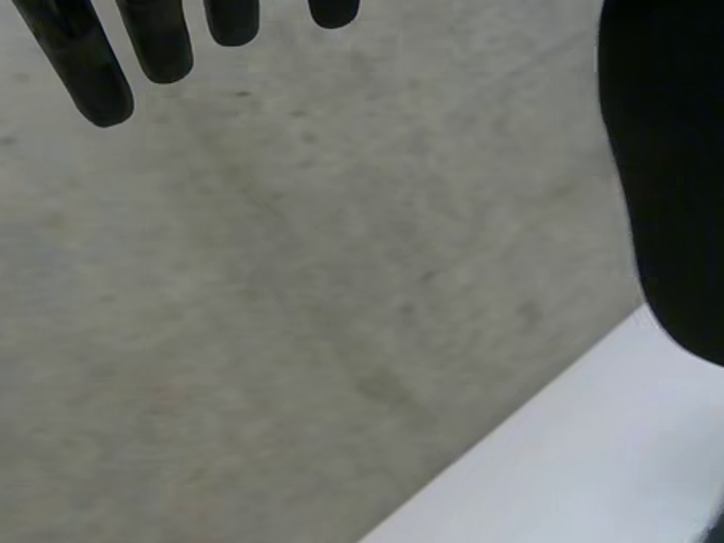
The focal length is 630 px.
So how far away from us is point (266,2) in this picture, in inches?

Approximately 25.4 inches.

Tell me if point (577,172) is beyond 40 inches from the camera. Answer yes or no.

No.

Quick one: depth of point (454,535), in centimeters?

Approximately 49.7 centimeters.

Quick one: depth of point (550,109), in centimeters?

Approximately 72.2 centimeters.

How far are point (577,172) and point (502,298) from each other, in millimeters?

Approximately 179 millimeters.

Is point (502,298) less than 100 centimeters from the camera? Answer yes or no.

Yes.

